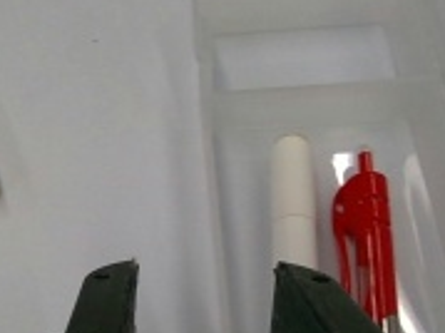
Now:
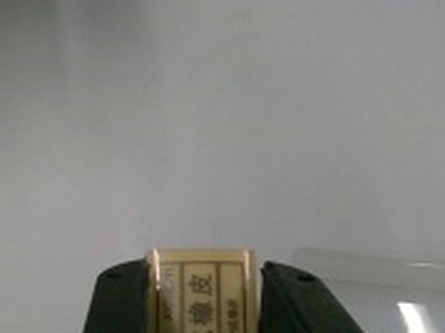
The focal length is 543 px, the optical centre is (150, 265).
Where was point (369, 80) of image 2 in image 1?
out of view
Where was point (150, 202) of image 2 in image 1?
[66, 5]
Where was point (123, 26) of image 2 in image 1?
out of view
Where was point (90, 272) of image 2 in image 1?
[19, 67]
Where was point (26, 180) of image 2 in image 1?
out of view
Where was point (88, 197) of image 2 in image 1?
[8, 10]
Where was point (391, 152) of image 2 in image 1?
out of view
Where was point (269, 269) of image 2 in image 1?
on the gripper
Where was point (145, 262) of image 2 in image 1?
on the gripper
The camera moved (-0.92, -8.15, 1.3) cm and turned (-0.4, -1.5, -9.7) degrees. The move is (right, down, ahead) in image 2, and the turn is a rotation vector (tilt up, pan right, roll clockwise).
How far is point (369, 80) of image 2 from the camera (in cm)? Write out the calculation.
In image 1: out of view, so can't triangulate
Depth ~ 20.8 cm
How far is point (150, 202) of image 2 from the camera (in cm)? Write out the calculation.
In image 1: (66, 5)
Lens distortion: small
With the camera's turn undone = (66, 5) rotated by (0.4, 1.5, 9.7) degrees = (125, -8)
Shift in y = -8 - 202 = -210 px
Pixels from centre = -8 - 265 = -273 px
Depth = (focal length * move down - pixels from centre * move ahead) / shift = (543 * (-8.15) - (-273) * 1.3) / (-210) = (-4425.45 - (-354.9)) / (-210) = -4070.55 / (-210) = 19.4 cm
